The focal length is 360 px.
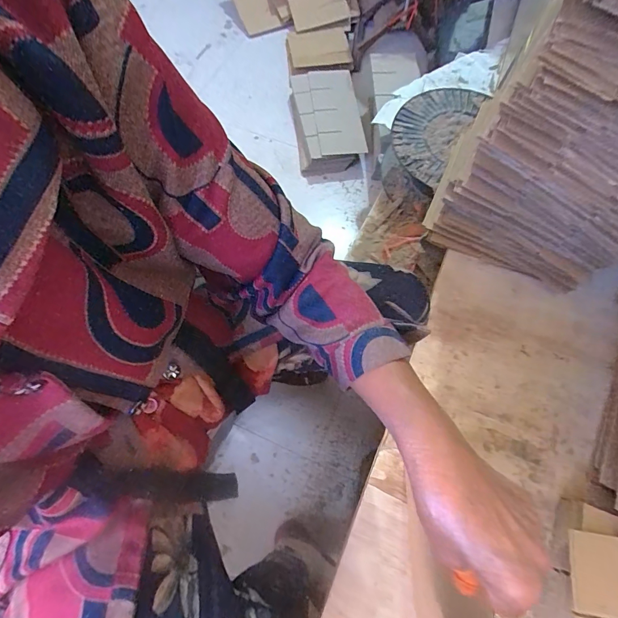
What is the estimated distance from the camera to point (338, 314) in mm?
302

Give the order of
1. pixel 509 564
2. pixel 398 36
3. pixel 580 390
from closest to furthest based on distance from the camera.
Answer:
pixel 509 564 < pixel 580 390 < pixel 398 36

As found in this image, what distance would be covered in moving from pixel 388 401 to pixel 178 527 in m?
0.273

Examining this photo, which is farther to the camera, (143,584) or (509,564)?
(143,584)

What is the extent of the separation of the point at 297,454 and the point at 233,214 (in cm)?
64.4

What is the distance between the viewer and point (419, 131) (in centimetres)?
66.4

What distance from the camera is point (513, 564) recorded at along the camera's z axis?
0.210 m

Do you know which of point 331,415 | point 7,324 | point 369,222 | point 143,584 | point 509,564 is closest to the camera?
point 7,324

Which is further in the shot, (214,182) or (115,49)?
(214,182)

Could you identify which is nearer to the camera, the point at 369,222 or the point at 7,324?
the point at 7,324

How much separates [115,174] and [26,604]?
1.279 feet

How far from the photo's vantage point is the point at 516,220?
48.2 cm

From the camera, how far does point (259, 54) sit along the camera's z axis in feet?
3.995

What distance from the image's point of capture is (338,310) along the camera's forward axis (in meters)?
0.303

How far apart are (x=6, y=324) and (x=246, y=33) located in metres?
1.424

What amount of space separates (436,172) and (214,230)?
0.502 m

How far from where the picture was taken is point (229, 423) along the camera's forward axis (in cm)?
79.4

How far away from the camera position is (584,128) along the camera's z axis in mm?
345

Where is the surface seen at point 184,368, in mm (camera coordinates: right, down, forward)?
(-117, 56, 343)

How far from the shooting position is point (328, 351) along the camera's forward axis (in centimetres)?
30.0

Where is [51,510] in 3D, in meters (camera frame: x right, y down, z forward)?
(-0.209, 0.163, 0.296)

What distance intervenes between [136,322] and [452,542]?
0.239 m

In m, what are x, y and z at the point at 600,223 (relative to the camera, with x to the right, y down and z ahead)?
(0.339, -0.099, 0.420)
